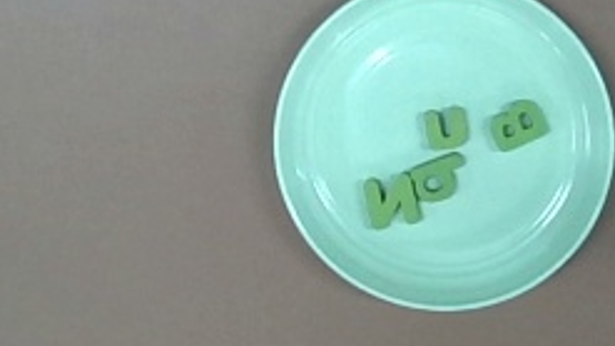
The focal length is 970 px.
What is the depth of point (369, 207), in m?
0.594
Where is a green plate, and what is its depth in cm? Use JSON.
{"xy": [459, 235], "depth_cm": 59.3}
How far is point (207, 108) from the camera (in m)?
0.605
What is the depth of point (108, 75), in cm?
60.8
